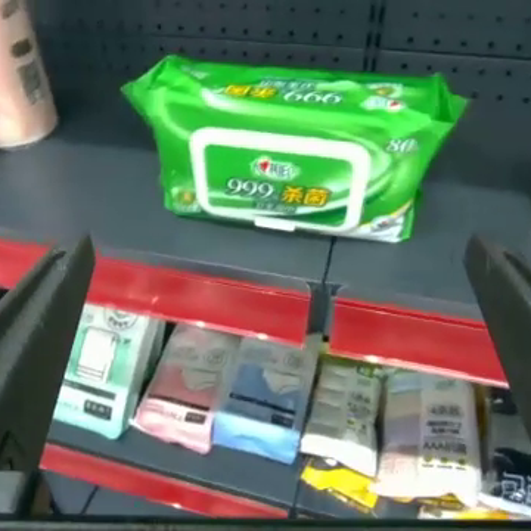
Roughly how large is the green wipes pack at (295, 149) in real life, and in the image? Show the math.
True size: about 17.7 cm
Endpoints: (156, 139), (429, 159)
Size in pixels = sqrt((429 - 156)^2 + (159 - 139)^2) = 274 px
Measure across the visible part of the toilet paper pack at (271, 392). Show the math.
True size: about 11.6 cm
Endpoints: (226, 382), (308, 401)
Size in pixels = sqrt((308 - 226)^2 + (401 - 382)^2) = 84 px
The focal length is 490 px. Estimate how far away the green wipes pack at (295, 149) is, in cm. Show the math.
Depth = focal length * true size / size in pixels = 490 * 17.7 / 274 = 31.7 cm
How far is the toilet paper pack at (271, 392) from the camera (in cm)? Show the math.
Depth = focal length * true size / size in pixels = 490 * 11.6 / 84 = 67.7 cm
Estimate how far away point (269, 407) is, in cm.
66.1
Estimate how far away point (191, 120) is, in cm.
31.2
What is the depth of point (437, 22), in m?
0.456
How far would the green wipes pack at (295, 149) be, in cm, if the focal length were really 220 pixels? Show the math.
Depth = focal length * true size / size in pixels = 220 * 17.7 / 274 = 14.2 cm
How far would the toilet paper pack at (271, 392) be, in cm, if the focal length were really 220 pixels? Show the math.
Depth = focal length * true size / size in pixels = 220 * 11.6 / 84 = 30.4 cm
